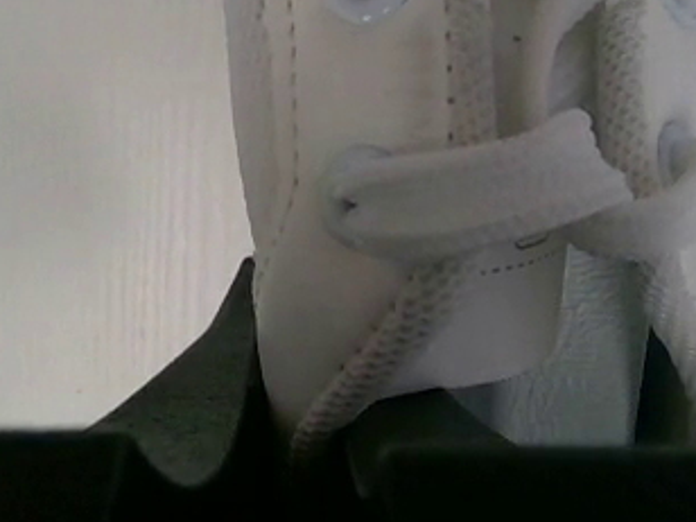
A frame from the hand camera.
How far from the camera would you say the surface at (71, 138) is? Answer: The depth is 24.5 cm.
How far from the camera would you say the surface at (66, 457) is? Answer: The depth is 3.4 cm.
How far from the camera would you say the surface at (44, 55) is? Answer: The depth is 24.0 cm.
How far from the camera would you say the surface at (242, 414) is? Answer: The depth is 8.5 cm.
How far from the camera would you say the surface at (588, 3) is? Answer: The depth is 8.4 cm.
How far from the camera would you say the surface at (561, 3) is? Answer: The depth is 8.3 cm.
